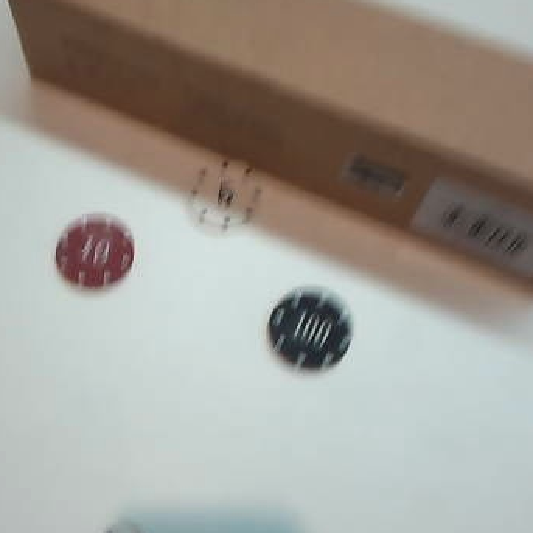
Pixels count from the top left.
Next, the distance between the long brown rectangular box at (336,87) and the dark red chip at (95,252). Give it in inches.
5.4

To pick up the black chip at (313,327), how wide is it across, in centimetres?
3.9

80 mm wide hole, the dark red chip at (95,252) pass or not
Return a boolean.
true

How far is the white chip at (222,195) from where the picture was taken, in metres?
0.358

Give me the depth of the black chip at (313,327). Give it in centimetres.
33.0

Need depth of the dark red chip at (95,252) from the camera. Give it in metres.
0.346

